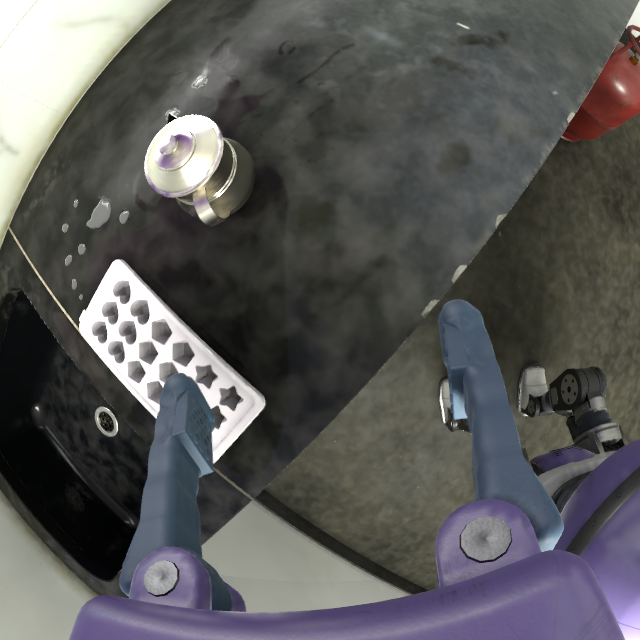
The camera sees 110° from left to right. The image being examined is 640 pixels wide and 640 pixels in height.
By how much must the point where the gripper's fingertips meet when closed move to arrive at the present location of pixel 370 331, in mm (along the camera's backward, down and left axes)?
(-204, -8, -53)

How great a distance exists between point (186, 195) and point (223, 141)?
6.0 cm

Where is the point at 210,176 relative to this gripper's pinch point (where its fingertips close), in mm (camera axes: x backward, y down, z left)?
(-116, -139, 90)

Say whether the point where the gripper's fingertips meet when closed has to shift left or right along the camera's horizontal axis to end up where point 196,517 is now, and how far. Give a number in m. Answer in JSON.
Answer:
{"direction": "left", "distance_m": 0.036}

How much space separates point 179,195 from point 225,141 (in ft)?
0.242

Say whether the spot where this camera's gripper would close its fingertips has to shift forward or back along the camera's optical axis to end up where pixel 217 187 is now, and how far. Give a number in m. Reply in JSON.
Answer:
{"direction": "forward", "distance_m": 0.147}

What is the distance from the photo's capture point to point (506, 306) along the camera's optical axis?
1.098m

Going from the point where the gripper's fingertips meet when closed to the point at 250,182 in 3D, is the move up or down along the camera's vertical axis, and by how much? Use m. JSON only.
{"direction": "up", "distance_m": 0.160}

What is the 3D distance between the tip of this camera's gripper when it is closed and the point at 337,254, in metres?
0.219

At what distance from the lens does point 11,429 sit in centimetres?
54.3

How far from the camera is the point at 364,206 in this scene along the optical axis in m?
0.328

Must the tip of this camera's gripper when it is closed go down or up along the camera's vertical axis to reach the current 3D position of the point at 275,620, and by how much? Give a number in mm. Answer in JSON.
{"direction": "down", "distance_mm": 22}

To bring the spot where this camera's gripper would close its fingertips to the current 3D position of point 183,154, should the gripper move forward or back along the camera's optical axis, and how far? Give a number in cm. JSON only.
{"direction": "forward", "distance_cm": 10.1}

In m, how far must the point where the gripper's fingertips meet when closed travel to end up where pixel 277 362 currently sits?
0.223

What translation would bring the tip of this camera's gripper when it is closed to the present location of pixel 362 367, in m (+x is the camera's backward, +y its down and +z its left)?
(-0.209, 0.030, -0.045)

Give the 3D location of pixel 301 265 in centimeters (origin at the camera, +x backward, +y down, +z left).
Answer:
(-34.0, -5.6, 1.9)

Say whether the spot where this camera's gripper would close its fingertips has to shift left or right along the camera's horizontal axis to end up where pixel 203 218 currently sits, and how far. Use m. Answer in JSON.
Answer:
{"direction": "left", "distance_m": 0.099}

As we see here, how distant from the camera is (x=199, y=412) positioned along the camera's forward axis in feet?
0.406

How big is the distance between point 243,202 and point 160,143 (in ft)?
0.378

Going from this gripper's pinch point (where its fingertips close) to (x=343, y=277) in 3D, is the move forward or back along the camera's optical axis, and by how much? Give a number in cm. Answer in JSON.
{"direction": "forward", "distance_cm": 20.2}
